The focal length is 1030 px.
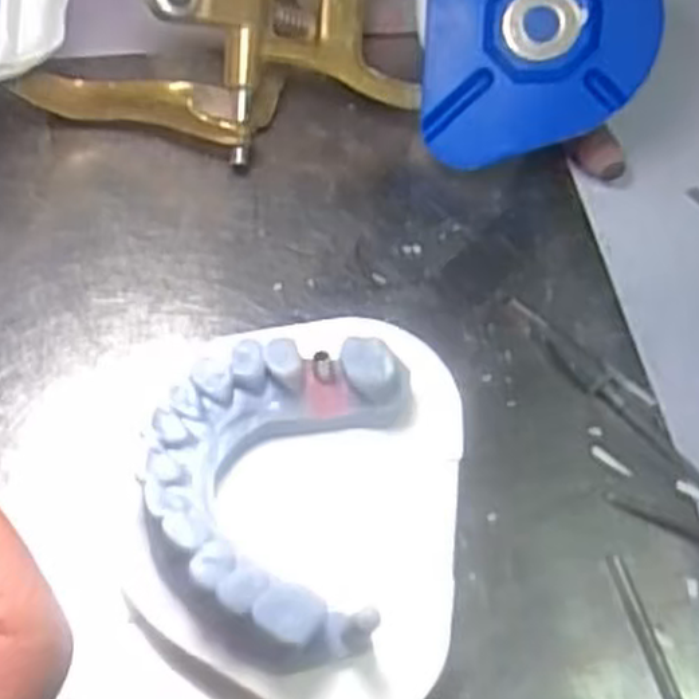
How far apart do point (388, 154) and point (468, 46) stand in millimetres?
33

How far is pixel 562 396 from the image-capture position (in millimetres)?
233

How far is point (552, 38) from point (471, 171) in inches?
1.39

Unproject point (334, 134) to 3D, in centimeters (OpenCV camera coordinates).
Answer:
(-0.4, -5.5, 26.1)

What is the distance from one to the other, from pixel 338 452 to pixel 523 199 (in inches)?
3.54

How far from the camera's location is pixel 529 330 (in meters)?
0.24

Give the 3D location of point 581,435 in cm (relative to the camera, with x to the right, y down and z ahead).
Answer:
(4.9, 1.8, 23.0)

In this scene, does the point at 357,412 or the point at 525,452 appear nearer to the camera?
the point at 357,412

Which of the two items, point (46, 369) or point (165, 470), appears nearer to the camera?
point (165, 470)

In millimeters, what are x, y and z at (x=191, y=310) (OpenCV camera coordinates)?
(-36, -9, 231)

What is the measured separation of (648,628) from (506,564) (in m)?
0.03

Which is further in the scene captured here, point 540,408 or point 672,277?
point 672,277

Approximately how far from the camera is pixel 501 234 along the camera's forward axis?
25.4cm

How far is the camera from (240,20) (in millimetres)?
236

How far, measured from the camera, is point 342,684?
0.19 m

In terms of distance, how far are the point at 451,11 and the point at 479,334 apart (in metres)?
0.08

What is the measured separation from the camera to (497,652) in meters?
0.20

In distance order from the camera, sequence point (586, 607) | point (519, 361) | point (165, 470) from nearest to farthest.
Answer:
point (165, 470) → point (586, 607) → point (519, 361)

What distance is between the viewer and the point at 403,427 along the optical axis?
0.696ft

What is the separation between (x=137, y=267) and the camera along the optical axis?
0.767ft

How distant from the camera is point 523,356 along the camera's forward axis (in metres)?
0.24

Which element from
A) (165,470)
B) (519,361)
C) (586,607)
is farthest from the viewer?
(519,361)
